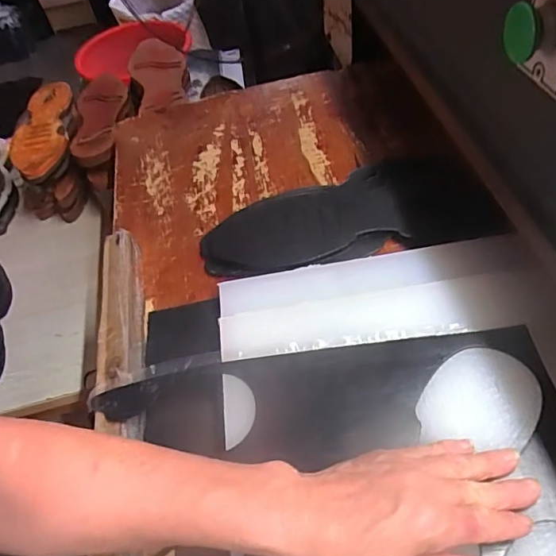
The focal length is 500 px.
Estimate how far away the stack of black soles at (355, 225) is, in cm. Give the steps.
Endpoints: (199, 245), (491, 195)
True span ≈ 33.9 cm
Apparent span = √((491 − 199)² + (245 − 195)²) = 296 px
Depth = focal length × true span / apparent span = 500 × 33.9 / 296 = 57.3 cm
